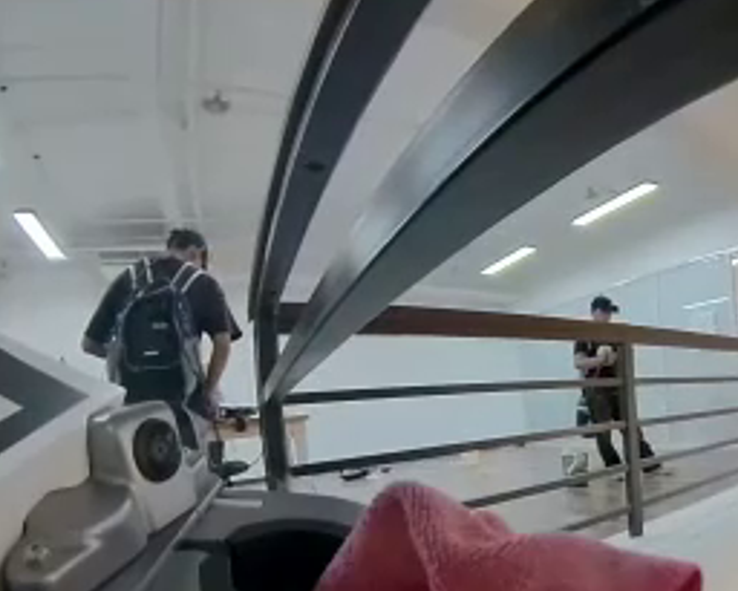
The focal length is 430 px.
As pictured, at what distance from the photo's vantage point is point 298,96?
40.3 centimetres

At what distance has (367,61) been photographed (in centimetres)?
31.3

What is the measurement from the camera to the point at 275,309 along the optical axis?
0.95 m

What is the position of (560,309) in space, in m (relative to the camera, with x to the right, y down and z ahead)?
(2.867, 0.122, 6.470)

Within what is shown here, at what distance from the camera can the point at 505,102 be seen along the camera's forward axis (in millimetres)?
135

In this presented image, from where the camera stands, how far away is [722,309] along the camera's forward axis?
3751 mm

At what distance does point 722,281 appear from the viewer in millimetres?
3826

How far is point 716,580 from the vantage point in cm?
100.7

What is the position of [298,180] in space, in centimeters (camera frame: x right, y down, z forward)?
(-6.8, -10.6, 45.4)

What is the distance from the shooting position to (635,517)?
4.119 ft

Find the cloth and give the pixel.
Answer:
(503, 566)
